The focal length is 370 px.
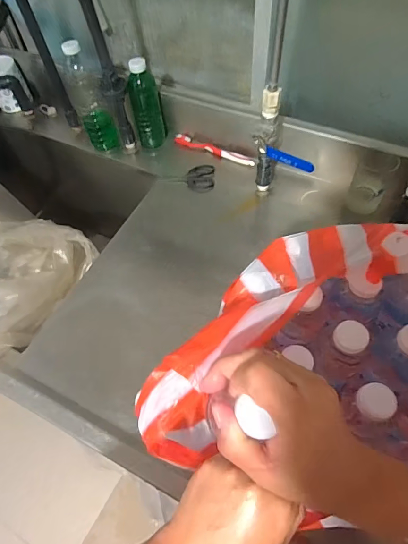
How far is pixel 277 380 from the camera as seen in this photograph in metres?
0.219

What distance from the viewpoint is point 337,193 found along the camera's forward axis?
67.2 cm

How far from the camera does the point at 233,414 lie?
0.235m

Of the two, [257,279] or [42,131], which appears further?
[42,131]

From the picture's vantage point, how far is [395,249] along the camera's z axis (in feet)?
1.229

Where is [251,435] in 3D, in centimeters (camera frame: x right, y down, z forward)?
(2.9, 10.0, 23.1)

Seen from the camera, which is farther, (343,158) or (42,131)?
(42,131)

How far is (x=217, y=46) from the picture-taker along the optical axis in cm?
77.5

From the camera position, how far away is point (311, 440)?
214 mm

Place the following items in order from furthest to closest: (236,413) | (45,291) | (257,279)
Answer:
(45,291)
(257,279)
(236,413)

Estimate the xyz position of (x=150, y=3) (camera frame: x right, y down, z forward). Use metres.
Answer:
(-0.108, -0.541, 0.756)

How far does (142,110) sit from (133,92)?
0.123 feet

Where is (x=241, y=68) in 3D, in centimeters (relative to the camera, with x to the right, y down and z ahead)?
(7.9, -43.1, 79.4)

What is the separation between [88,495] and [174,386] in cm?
124.2

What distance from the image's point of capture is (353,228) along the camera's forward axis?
408mm

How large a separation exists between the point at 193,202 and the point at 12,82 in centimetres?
54.2

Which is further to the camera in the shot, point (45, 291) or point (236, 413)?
point (45, 291)

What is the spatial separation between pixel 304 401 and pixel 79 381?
0.413 meters

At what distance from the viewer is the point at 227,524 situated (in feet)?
0.809

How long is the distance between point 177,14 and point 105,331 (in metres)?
0.638

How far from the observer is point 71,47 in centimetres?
68.3

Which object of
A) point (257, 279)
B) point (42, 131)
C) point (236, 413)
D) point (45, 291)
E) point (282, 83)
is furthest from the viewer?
point (42, 131)

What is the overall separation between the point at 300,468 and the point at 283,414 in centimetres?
3.2
